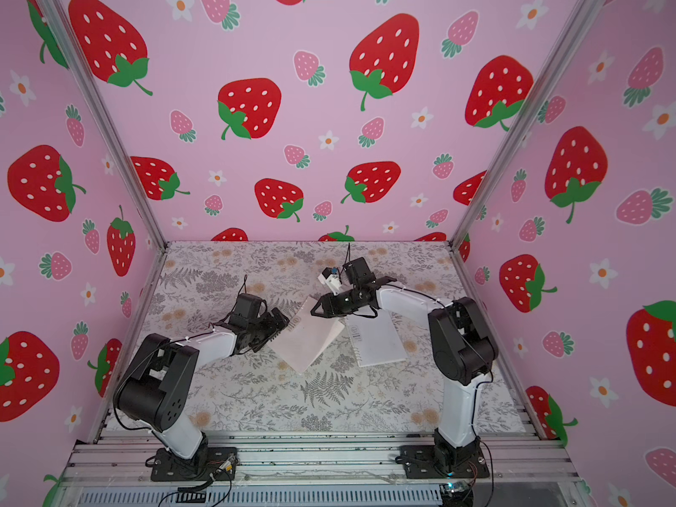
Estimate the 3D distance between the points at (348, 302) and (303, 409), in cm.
31.5
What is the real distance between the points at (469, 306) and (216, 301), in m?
0.78
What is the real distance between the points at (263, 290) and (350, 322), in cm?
32.3
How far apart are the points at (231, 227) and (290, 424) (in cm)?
74.3
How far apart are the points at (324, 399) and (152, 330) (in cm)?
58.2
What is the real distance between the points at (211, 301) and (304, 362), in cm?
39.1
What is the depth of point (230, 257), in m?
1.20
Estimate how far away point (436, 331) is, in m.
0.54
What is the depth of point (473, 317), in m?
0.55
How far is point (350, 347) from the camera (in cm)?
95.4
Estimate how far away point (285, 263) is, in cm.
117.2
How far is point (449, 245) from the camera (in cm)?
125.9
